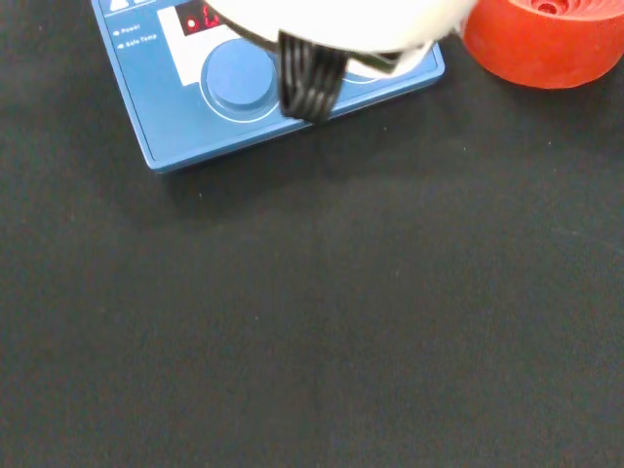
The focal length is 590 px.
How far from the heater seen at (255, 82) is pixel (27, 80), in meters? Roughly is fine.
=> Best guess: 0.15 m.
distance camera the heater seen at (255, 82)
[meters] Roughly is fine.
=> 0.29 m, roughly.
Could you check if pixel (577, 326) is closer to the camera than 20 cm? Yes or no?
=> no
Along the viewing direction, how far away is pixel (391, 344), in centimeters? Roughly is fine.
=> The depth is 29 cm.
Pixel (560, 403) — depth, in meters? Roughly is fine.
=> 0.27 m or so.
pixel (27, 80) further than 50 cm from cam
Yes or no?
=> no
